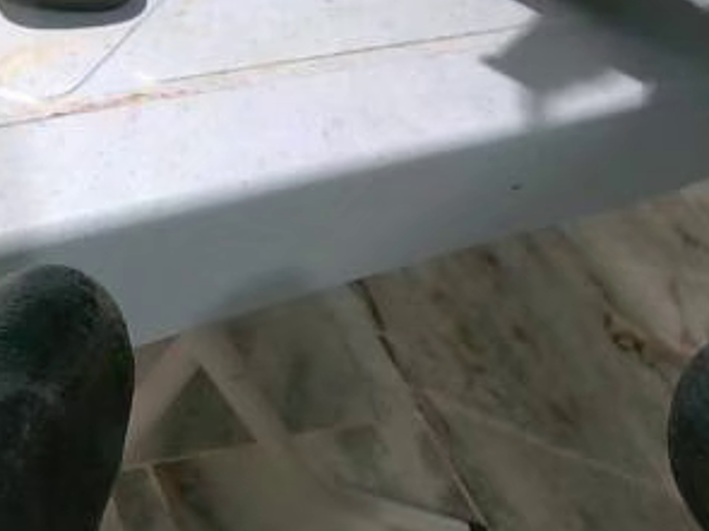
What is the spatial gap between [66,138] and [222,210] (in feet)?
0.103

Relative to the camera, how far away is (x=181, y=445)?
37.04 inches

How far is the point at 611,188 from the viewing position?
0.255 m

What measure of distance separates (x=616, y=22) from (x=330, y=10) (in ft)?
0.260

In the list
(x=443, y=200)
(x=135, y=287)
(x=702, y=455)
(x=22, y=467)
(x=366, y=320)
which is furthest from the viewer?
(x=366, y=320)

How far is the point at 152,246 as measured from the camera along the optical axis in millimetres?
181

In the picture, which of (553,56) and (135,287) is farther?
(553,56)

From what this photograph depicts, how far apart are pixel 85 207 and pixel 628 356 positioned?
42.87 inches

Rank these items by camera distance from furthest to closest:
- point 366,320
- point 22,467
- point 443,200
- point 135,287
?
1. point 366,320
2. point 443,200
3. point 135,287
4. point 22,467

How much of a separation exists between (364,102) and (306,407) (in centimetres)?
81.8

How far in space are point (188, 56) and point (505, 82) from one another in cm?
7.4

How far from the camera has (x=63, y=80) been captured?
0.619 feet

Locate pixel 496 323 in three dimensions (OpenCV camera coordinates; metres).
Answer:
(0.167, 0.068, 1.156)

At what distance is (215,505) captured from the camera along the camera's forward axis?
91.3 cm

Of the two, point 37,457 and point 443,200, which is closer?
point 37,457

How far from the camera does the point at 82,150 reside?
0.587 ft

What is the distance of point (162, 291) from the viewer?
0.191m

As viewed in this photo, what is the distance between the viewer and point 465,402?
1.063 meters

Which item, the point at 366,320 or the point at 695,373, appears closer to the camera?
the point at 695,373

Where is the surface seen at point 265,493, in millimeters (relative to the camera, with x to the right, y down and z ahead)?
(-87, 220, 930)

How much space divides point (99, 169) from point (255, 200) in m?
0.030

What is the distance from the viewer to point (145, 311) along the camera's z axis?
0.191m

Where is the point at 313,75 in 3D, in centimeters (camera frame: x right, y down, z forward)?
(-0.9, -4.1, 21.2)
